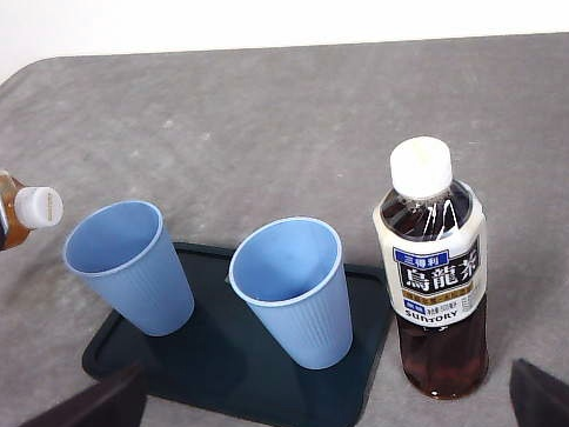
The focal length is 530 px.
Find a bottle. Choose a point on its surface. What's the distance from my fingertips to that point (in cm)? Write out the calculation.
Where the fingertips would meet: pixel (332, 378), depth ≈ 12.3 cm
Bottle: pixel (429, 222), depth ≈ 27.8 cm
Ahead = object depth - fingertip depth = 27.8 - 12.3 = 15.5 cm
Right of the fingertips ≈ 5.2 cm
Down from the fingertips ≈ -4.4 cm
Total distance = sqrt(ahead^2 + right^2 + down^2) = sqrt(15.5^2 + 5.2^2 + (-4.4)^2) = 16.9 cm
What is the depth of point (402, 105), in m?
0.655
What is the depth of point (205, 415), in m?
0.429
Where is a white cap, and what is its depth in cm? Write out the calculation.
Location: (421, 161)
Edges: (418, 136), (423, 197)
Apparent size = sqrt((423 - 418)^2 + (197 - 136)^2) = 61 px
Real size ≈ 3.2 cm
Depth = focal length * real size / apparent size = 530 * 3.2 / 61 = 27.8 cm
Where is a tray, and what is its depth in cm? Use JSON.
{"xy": [222, 365], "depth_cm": 45.1}
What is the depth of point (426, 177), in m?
0.267
